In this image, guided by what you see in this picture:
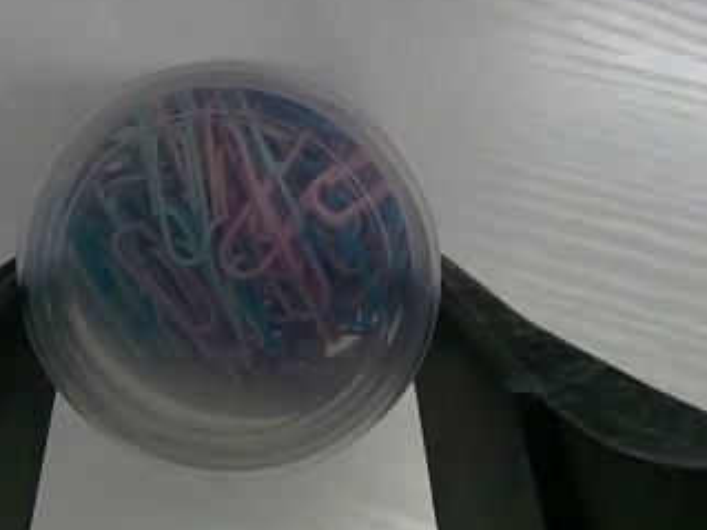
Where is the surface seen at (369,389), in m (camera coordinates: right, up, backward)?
(0.002, -0.018, -0.134)

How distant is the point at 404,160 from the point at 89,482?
10.2 cm

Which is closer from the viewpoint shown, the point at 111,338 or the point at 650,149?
the point at 111,338

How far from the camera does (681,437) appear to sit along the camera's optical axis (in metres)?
0.073

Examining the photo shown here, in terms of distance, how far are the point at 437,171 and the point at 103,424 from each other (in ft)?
0.290

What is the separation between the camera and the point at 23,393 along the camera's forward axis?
12.3 centimetres

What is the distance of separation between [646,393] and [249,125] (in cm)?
6.8

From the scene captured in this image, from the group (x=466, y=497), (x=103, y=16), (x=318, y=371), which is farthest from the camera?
(x=103, y=16)

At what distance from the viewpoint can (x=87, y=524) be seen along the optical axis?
0.657 feet

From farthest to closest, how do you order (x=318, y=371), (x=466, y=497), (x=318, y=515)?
(x=318, y=515) → (x=318, y=371) → (x=466, y=497)

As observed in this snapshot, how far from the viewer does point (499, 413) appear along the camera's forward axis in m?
0.094

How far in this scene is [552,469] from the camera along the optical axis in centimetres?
7.8

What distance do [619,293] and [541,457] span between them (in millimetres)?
116

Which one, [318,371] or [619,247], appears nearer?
[318,371]

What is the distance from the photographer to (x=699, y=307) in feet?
0.622

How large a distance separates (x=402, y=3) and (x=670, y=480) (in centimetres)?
14.1

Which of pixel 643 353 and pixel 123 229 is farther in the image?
pixel 643 353

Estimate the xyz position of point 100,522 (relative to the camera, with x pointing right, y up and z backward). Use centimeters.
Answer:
(-5.8, -5.9, -20.0)

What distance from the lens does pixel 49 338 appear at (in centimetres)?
13.0

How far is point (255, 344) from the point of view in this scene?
0.428ft

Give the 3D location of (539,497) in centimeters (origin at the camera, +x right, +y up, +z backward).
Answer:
(1.6, -2.0, -8.1)

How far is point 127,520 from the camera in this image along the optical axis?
0.200 meters
